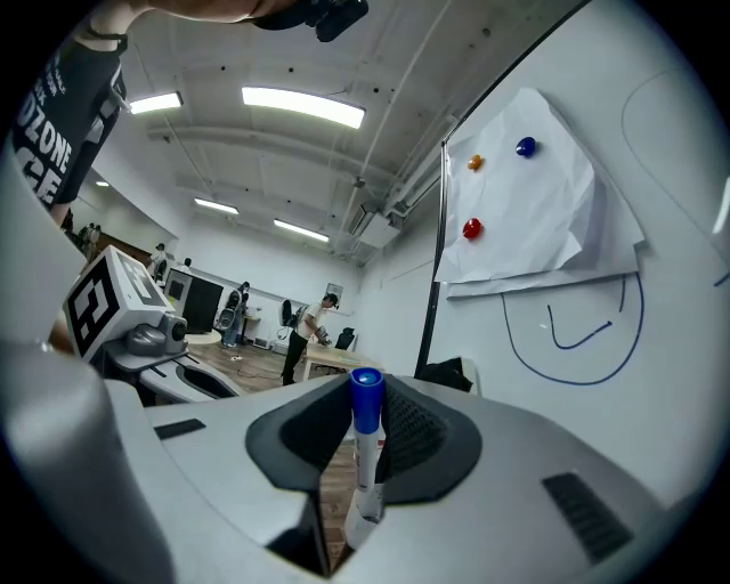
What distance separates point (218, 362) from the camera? 228.6 cm.
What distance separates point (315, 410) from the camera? 6.4 cm.
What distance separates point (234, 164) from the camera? 249.1 cm.
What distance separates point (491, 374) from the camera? 13.3 cm.
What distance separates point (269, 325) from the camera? 390.8 cm.
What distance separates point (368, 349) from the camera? 300.7 cm.
